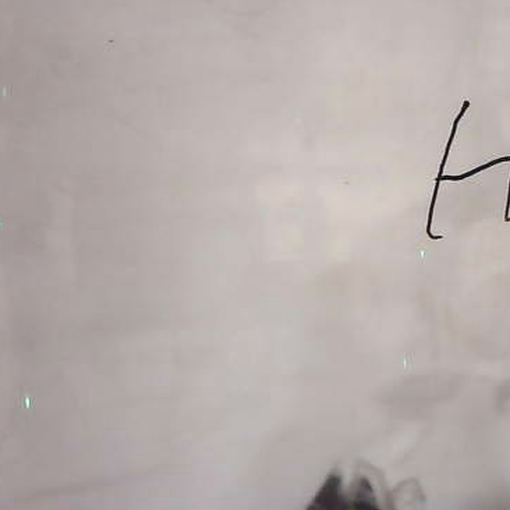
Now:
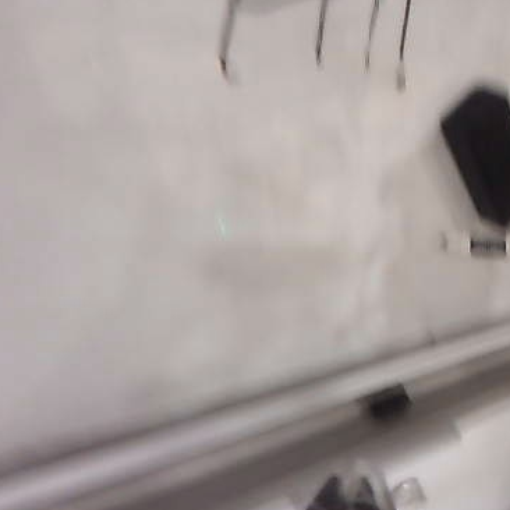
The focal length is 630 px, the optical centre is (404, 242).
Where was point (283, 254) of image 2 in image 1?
[473, 394]
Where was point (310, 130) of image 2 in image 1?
[498, 281]
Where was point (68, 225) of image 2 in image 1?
[301, 366]
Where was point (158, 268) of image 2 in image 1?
[366, 404]
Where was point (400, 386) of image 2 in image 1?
out of view
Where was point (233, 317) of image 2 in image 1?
[427, 452]
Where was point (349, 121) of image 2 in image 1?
out of view
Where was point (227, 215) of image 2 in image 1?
[425, 357]
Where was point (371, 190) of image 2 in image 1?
out of view
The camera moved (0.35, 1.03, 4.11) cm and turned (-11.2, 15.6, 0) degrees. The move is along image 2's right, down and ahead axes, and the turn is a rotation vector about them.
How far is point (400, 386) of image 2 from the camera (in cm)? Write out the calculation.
In image 1: out of view, so can't triangulate
Estimated depth ≈ 54.9 cm
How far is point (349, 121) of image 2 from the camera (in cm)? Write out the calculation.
In image 1: out of view, so can't triangulate
Estimated depth ≈ 40.7 cm
